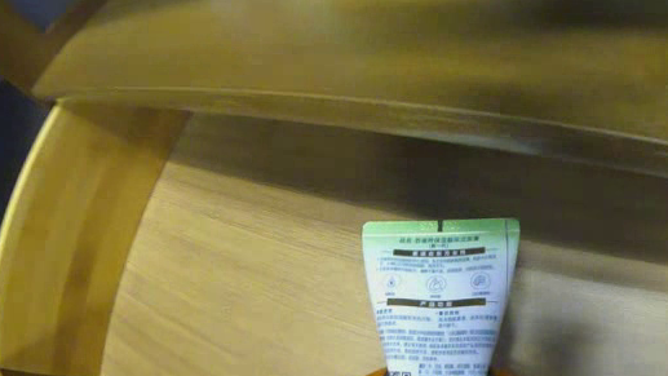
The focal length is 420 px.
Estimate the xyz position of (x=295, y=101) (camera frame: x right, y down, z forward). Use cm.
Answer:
(-1.0, -2.4, 10.2)

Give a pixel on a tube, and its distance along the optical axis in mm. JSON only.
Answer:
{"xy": [441, 331], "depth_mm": 119}

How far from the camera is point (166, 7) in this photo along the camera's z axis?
0.560 feet

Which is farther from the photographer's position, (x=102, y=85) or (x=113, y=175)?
(x=113, y=175)

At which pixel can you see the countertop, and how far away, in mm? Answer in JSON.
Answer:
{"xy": [542, 21], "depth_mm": 81}

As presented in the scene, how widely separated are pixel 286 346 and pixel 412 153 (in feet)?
0.433

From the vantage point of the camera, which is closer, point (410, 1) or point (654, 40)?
point (654, 40)

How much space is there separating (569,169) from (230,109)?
15.3cm

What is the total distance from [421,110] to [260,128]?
202 mm

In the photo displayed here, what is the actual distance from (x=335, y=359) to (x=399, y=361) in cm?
7.8

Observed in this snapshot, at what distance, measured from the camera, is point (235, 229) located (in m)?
0.246

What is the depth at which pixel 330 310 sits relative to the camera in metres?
0.199

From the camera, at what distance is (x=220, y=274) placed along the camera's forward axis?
23.8 cm

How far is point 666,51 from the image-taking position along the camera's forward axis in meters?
0.064

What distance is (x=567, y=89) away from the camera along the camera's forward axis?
0.231 feet

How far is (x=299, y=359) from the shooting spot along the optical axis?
195 millimetres

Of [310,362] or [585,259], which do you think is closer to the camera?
[585,259]

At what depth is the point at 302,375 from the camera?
191mm

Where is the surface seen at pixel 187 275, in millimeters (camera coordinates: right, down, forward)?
(-94, 60, 249)
